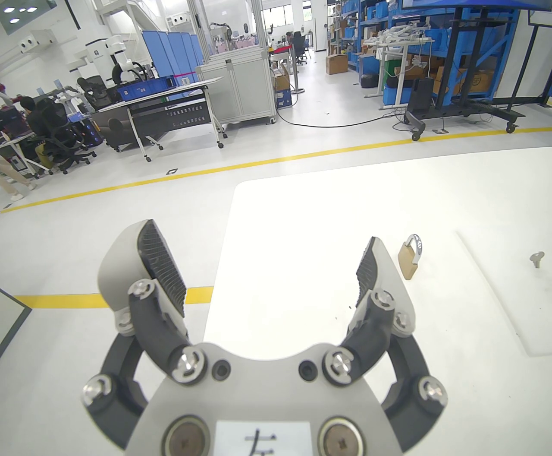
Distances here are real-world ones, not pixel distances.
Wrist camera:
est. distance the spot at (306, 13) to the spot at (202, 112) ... 547cm.
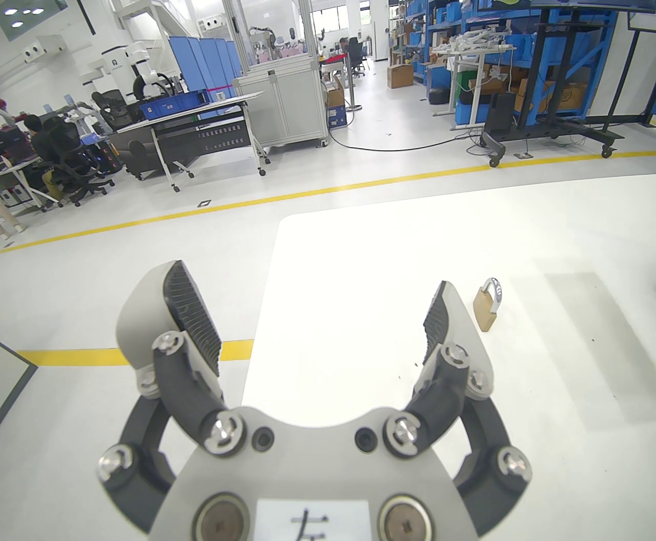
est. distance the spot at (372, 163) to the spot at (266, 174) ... 109cm.
